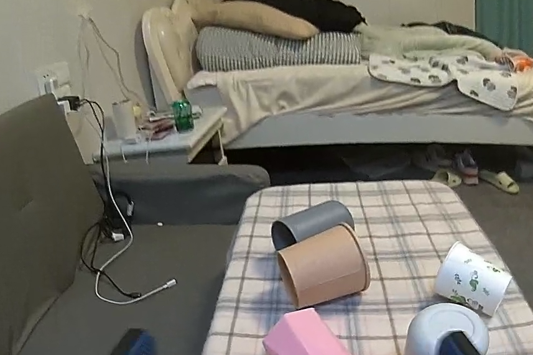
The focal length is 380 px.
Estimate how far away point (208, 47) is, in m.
1.752
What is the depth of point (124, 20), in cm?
136.5
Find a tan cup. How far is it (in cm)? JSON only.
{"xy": [324, 265], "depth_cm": 42.6}
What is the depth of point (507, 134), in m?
1.599
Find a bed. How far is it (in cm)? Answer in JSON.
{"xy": [371, 95], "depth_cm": 160.9}
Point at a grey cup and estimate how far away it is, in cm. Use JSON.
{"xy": [312, 223], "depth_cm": 50.6}
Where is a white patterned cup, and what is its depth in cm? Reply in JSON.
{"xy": [474, 279], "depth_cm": 40.0}
